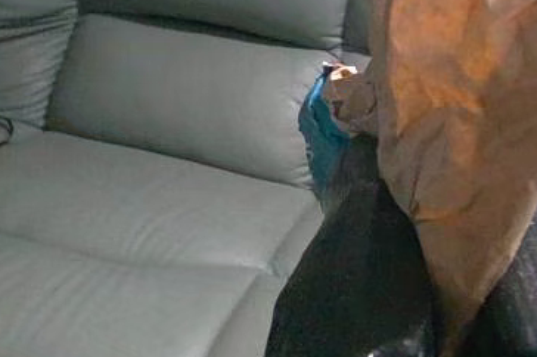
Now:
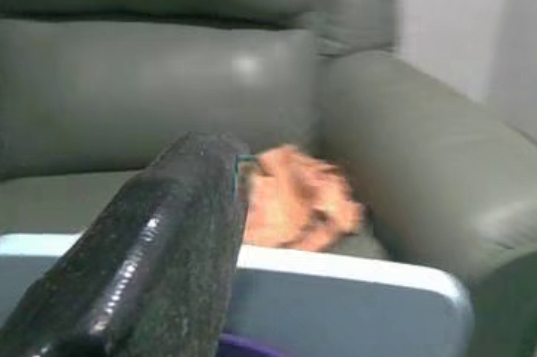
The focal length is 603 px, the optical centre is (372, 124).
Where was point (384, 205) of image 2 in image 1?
out of view
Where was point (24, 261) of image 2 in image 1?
hidden
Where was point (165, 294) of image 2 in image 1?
on the gripper
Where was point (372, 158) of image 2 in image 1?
out of view
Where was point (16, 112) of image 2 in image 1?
hidden
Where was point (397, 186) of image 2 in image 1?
out of view
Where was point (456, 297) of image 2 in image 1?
out of view
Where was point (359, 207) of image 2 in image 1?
out of view
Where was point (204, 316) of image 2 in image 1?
on the gripper
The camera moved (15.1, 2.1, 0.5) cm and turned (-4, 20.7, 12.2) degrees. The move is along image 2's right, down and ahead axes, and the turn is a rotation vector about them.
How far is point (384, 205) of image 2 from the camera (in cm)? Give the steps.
In image 1: out of view, so can't triangulate
Depth by eye ~ 84.5 cm
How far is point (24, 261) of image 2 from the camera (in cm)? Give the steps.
In image 1: hidden, so can't triangulate
Depth by eye ~ 44.0 cm
